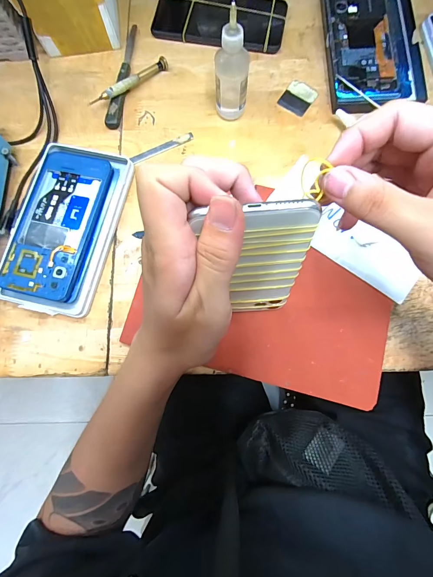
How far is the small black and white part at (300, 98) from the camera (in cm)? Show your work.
Edges: (307, 84), (288, 111)
True size parallel to the image plane ≈ 3.9 cm
Size in pixels = sqrt((307 - 288)^2 + (111 - 84)^2) = 33 px
Focal length ≈ 310 px
Depth = focal length * true size / size in pixels = 310 * 3.9 / 33 = 36.6 cm
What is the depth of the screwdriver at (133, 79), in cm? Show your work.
Edges: (89, 105), (166, 60)
True size parallel to the image plane ≈ 10.4 cm
Size in pixels = sqrt((166 - 89)^2 + (105 - 60)^2) = 89 px
Depth = focal length * true size / size in pixels = 310 * 10.4 / 89 = 36.2 cm
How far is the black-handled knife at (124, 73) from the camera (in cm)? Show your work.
Edges: (136, 25), (108, 128)
True size parallel to the image plane ≈ 12.8 cm
Size in pixels = sqrt((136 - 108)^2 + (128 - 25)^2) = 107 px
Depth = focal length * true size / size in pixels = 310 * 12.8 / 107 = 37.1 cm
